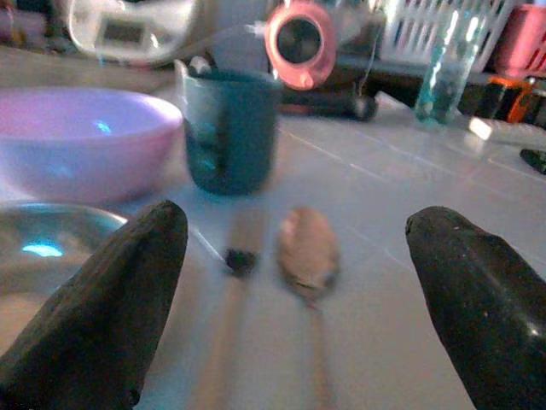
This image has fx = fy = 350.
Prompt: From the camera, how far is the point at 229,166? In mm, please. Digits only.
Response: 253

Prompt: Locate a spoon and estimate the distance from the camera (mm). Write "missing" for anything that's not in the picture.
Response: 306,251, 215 millimeters

Prompt: Checking: how far is the point at 486,281 from the point at 151,67? In mm, please. Digits only.
Response: 744

